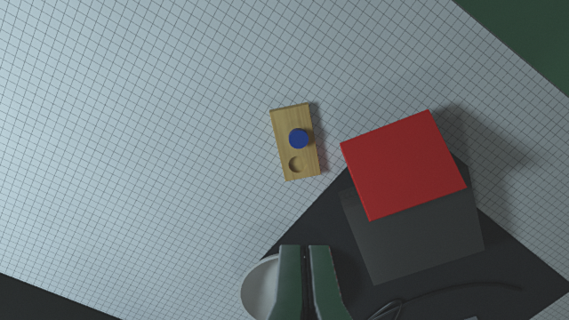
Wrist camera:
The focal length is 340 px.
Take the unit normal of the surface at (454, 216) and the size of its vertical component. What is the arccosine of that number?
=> ~0°.
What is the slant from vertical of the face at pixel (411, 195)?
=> ~51°.
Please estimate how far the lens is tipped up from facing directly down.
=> ~24°.
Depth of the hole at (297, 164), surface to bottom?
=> ~0.005m.
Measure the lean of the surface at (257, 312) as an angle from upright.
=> ~32°.
